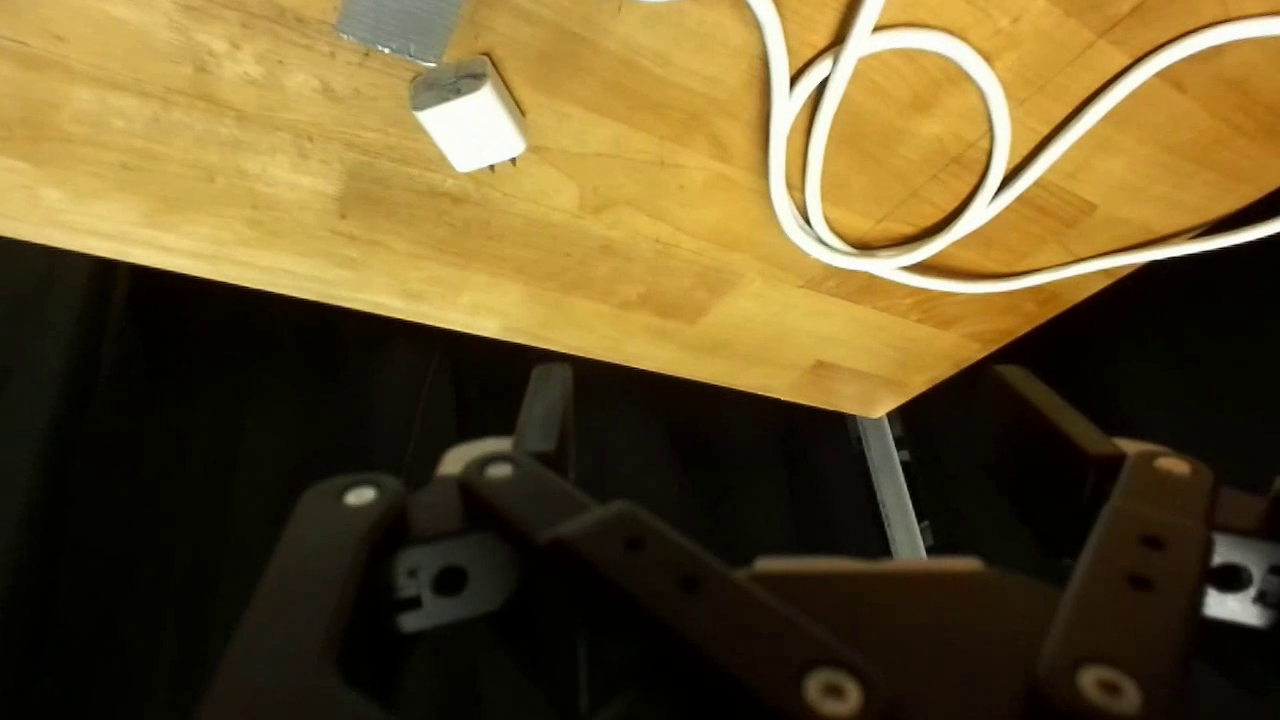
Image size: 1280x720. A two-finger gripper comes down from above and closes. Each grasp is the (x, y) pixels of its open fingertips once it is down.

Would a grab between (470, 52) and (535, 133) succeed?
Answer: Yes

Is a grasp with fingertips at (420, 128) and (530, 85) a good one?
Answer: Yes

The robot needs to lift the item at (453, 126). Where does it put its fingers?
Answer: [[381, 113], [549, 78]]

